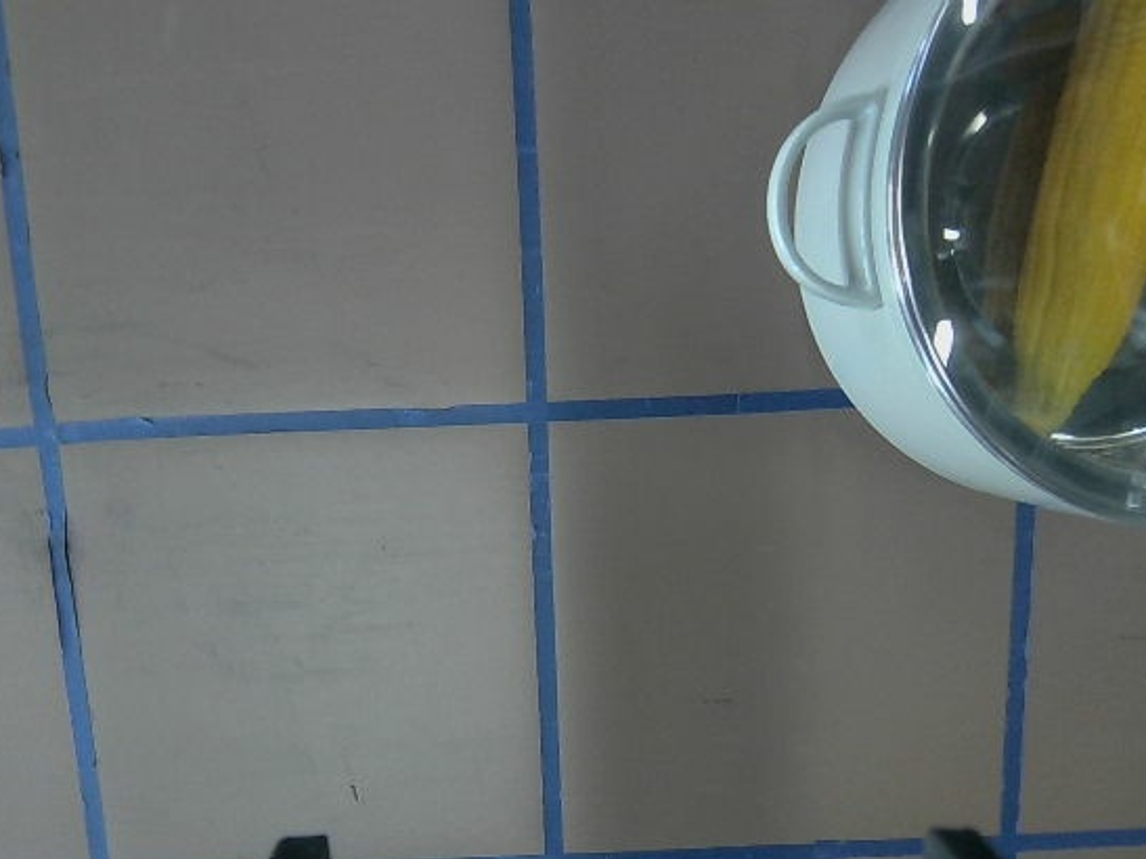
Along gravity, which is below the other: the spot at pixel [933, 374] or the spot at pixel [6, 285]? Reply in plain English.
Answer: It's the spot at pixel [6, 285].
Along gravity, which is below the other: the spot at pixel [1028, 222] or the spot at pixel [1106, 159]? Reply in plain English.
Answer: It's the spot at pixel [1028, 222].
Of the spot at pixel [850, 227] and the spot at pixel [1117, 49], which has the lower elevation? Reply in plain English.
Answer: It's the spot at pixel [1117, 49].
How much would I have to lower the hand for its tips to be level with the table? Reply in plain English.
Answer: The drop is 12.7 in.
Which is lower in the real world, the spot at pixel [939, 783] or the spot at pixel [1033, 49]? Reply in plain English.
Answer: It's the spot at pixel [939, 783].
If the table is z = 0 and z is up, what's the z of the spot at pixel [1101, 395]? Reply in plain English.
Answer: Its height is 2.0 in.
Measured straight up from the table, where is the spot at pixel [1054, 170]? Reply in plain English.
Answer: Its height is 2.8 in.
